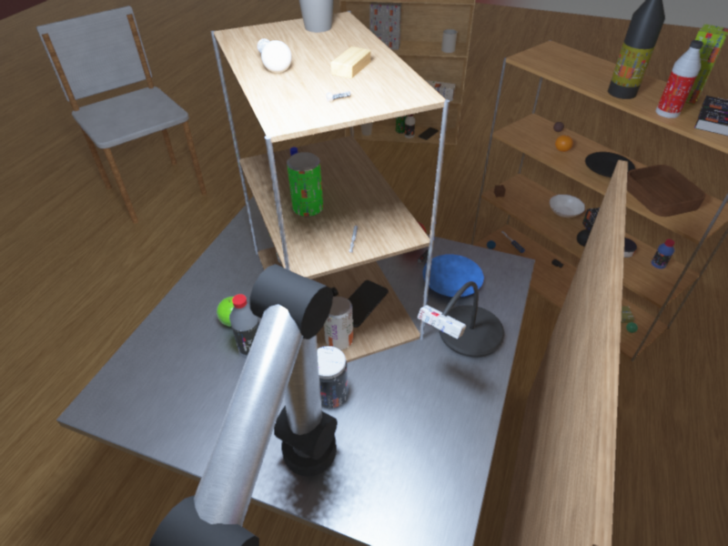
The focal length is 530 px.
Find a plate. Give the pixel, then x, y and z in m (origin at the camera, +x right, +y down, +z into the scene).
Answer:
(453, 274), at (0.243, 0.004, 1.432)

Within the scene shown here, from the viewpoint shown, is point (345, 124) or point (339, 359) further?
point (339, 359)

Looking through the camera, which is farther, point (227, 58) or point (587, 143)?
point (587, 143)

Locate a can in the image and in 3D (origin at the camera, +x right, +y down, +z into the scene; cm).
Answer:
(339, 324), at (-5.4, 11.5, 117.6)

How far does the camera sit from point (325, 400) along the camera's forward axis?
112.0cm

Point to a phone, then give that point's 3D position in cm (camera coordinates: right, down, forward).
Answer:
(366, 300), at (0.6, 7.1, 134.6)

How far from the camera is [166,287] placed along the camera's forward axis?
2.350 metres

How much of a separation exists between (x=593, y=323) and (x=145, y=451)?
92.3 cm

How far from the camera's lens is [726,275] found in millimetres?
2374

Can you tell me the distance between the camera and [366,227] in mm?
1098

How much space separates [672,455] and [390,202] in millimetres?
1384

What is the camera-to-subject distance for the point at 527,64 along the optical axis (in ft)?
6.062

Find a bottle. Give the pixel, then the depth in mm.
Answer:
(243,324), 1156 mm

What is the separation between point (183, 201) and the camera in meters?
2.800

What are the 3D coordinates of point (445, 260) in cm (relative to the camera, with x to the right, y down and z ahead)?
(22.5, -3.4, 145.9)

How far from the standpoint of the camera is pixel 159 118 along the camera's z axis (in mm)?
2502

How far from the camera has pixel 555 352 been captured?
1.450m

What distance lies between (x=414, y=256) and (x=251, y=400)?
898 mm

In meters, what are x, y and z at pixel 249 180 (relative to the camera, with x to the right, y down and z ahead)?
(-0.264, -0.214, 1.221)

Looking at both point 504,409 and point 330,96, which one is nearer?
point 330,96

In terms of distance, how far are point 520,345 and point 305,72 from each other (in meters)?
1.519
